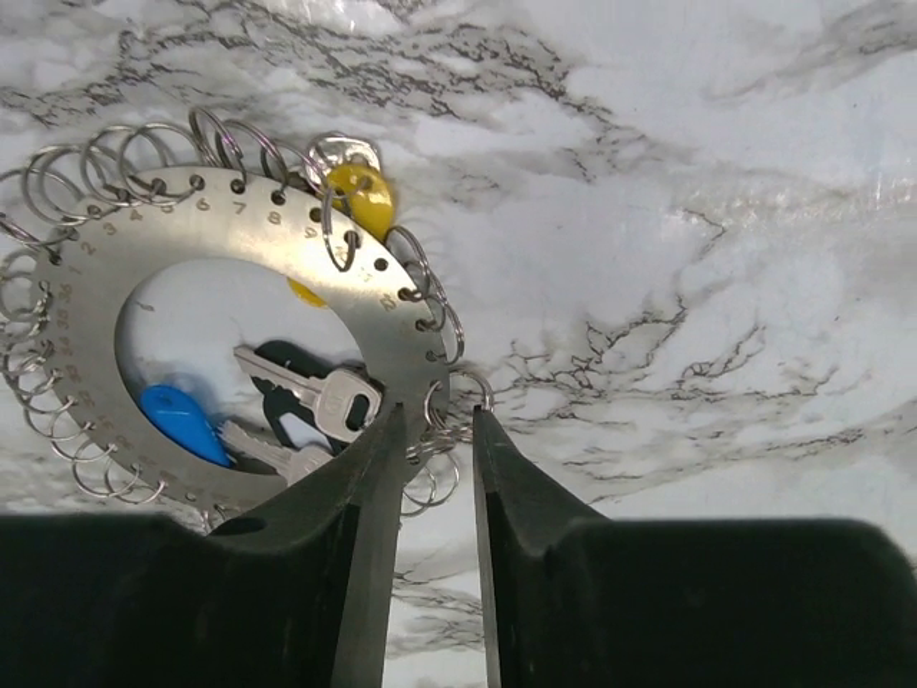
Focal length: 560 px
[request] Would a sideways shift to the camera's left take the gripper toward or away from the blue-headed key @ column 181, row 419?
[reply] Toward
[request] Which direction, left or right as seen in the image, should the blue-headed key @ column 181, row 419 be nudged to get it farther from the yellow-headed key @ column 360, row 198?
[reply] Left
